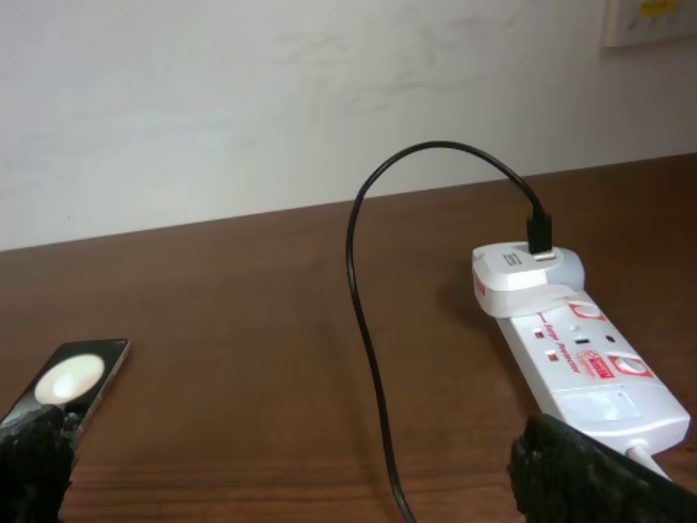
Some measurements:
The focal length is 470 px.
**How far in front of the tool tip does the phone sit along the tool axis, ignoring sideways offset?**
approx. 0.229 m

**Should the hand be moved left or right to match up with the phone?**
left

